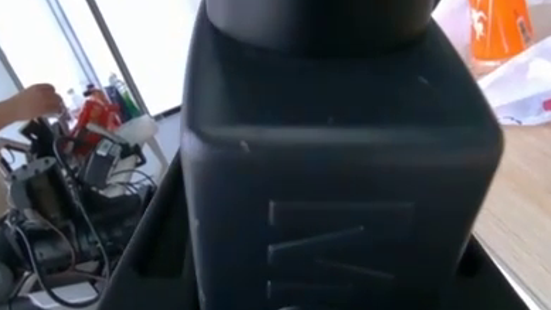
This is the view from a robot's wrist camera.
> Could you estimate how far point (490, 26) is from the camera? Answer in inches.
22.2 inches
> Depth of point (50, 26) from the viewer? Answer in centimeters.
333.2 centimeters
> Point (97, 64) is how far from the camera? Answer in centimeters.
347.3 centimeters
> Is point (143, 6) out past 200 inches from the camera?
No
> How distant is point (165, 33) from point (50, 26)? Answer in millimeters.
831 millimeters
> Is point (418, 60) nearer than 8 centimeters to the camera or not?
Yes
